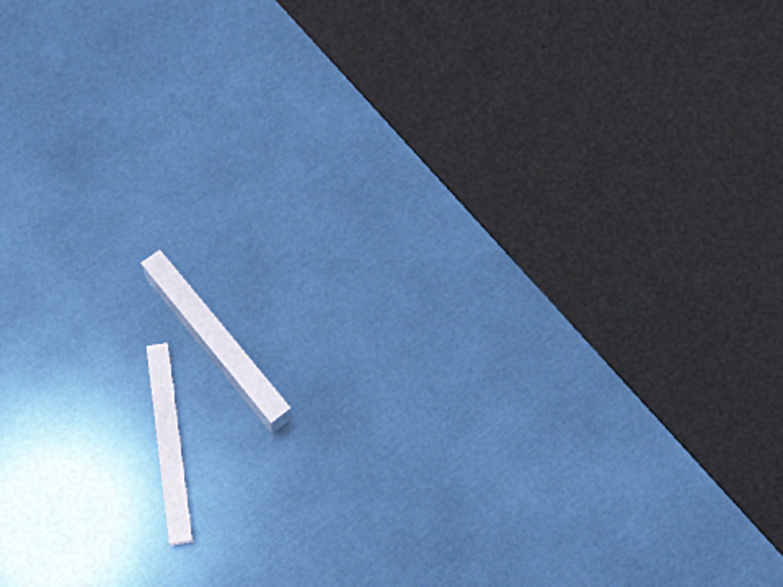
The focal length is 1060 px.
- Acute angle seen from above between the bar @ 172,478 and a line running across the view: 79°
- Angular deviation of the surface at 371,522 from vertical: 90°
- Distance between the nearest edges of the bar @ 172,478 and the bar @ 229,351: 1.3 cm
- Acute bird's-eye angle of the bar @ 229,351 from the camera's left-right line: 49°
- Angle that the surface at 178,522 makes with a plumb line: 90°
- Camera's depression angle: 67°
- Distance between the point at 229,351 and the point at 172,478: 6.4 cm
